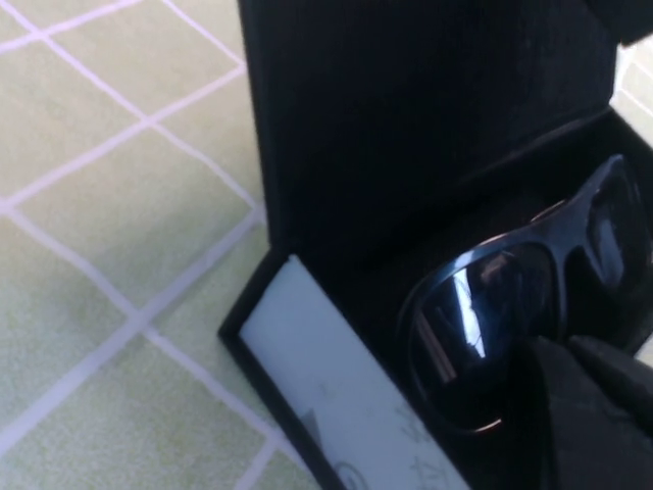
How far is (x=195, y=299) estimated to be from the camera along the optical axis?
142 millimetres

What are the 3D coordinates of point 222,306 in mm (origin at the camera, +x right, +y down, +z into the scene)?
(-23, 13, 145)

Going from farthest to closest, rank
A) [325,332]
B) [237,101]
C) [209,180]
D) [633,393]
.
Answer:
[237,101] → [209,180] → [325,332] → [633,393]

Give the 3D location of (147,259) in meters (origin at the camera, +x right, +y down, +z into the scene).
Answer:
(-0.040, 0.001, 0.142)

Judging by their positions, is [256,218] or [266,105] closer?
[266,105]

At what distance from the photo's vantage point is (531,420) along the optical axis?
80 mm

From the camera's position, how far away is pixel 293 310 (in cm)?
12.1

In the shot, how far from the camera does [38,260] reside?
0.130 meters

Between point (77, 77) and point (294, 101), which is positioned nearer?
point (294, 101)

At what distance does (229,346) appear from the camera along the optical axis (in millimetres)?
138

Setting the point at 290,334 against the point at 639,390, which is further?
the point at 290,334

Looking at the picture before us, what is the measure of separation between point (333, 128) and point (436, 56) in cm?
3.3

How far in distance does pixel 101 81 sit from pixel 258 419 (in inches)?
4.00

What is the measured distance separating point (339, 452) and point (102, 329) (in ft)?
0.180

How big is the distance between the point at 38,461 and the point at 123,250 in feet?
0.159

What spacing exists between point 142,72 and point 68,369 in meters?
0.094

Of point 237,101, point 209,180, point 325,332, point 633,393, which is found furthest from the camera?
point 237,101

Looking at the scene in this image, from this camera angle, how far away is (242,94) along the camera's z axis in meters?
0.190

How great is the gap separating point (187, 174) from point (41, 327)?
5.6 centimetres

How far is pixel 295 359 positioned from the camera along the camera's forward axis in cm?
12.6

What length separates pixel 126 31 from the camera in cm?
18.5

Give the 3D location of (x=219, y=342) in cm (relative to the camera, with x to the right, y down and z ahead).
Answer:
(-2.3, 2.0, 13.9)

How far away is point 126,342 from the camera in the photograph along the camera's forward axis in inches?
5.08
